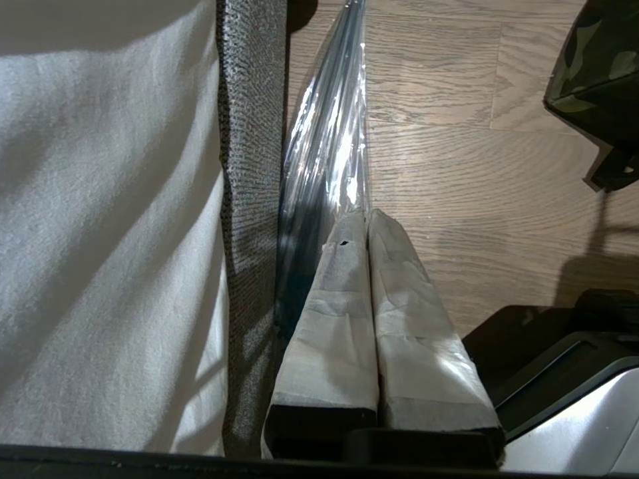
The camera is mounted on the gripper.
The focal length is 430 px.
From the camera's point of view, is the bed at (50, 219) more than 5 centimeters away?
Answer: yes
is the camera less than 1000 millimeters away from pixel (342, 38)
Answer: yes
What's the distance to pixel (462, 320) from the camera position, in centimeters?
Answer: 61 centimeters
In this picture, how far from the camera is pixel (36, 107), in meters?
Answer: 0.11 meters
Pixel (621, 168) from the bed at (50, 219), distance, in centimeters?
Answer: 62 centimeters
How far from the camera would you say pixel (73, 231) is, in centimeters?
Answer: 12 centimeters
